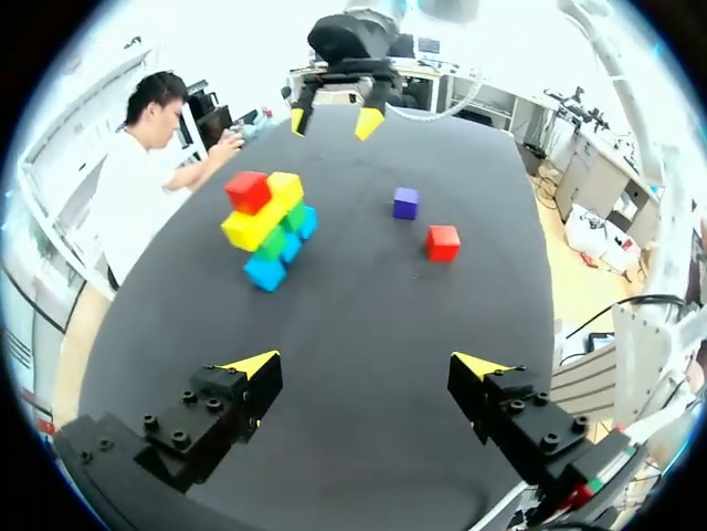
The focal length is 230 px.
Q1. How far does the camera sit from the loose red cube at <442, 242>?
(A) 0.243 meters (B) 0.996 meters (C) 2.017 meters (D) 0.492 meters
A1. A

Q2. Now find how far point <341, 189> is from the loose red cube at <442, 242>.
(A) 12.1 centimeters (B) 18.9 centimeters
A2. B

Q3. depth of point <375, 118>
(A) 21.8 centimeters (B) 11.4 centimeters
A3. A

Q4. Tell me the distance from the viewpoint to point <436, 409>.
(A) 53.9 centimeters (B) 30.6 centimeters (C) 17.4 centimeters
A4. C

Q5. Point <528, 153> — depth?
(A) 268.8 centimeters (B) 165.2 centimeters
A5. B

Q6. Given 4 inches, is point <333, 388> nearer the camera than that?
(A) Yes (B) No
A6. B

